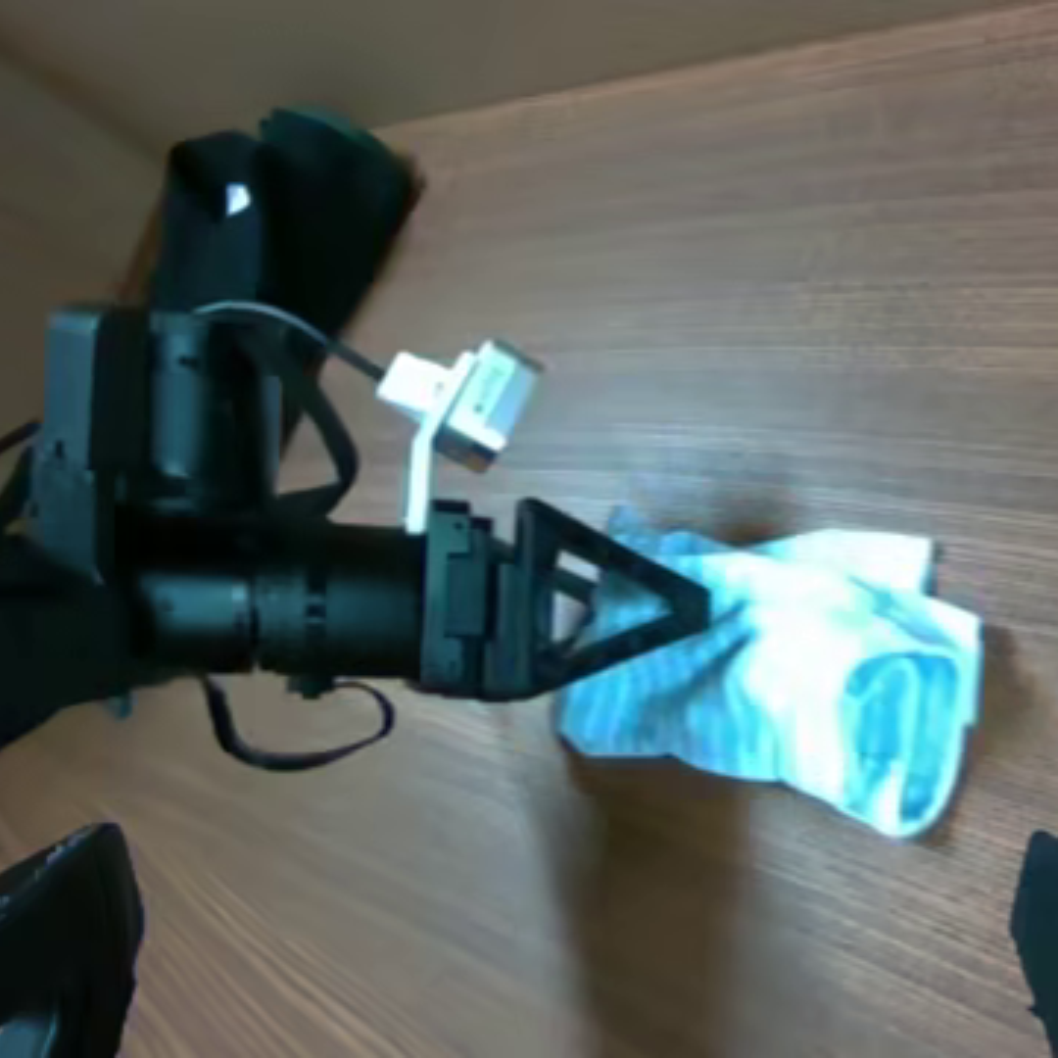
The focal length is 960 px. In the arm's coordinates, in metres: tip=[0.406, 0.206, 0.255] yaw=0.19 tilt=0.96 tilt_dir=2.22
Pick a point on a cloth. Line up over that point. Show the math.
Cloth: pixel (815, 695)
Spot straight below the gripper: (1043, 913)
Offset right in the image ≈ -0.056 m
Offset up in the image ≈ 0.069 m
Image right, in the arm's axes = (cos(yaw), sin(yaw)) = (cos(0.19), sin(0.19)) = (0.982, 0.189)
Image up, in the arm's axes = (-sin(yaw), cos(yaw)) = (-0.189, 0.982)
Move = offset right * image right + offset up * image up = -0.056 * (0.982, 0.189) + 0.069 * (-0.189, 0.982) = (-0.068, 0.057) m
New position = tip + move = (0.406, 0.206) + (-0.068, 0.057) = (0.338, 0.263) m
Length of the move = sqrt((-0.068)^2 + 0.057^2) = 0.089 m
Lined up to begin with (within 0.02 m)? 0.089 >= 0.02, so no
